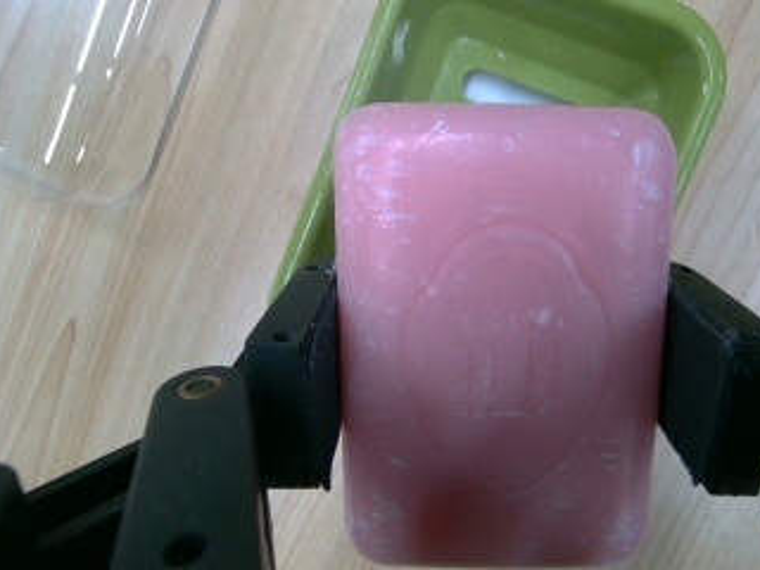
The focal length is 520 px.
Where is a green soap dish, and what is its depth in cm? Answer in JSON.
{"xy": [578, 53], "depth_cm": 14.9}
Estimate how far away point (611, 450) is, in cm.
8.4
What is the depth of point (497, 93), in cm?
15.7
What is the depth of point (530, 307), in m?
0.079
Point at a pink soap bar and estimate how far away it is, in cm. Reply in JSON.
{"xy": [504, 205], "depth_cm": 7.7}
